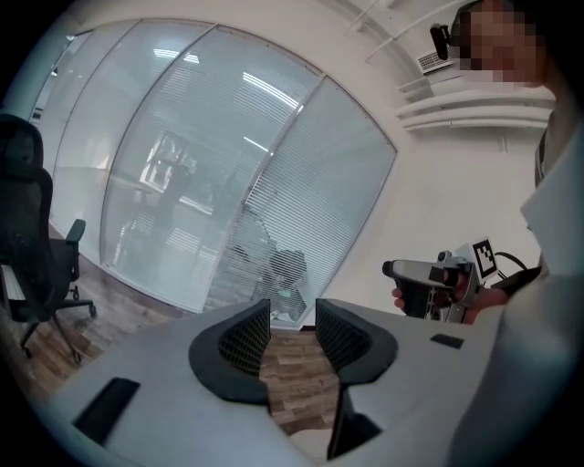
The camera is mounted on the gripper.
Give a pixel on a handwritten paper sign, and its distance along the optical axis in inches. This image doesn't seem to have a handwritten paper sign in it.
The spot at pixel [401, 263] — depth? Around 6.5 inches.
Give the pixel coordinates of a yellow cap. I don't see a yellow cap.
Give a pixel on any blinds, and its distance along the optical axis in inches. [315, 197], 43.0 inches
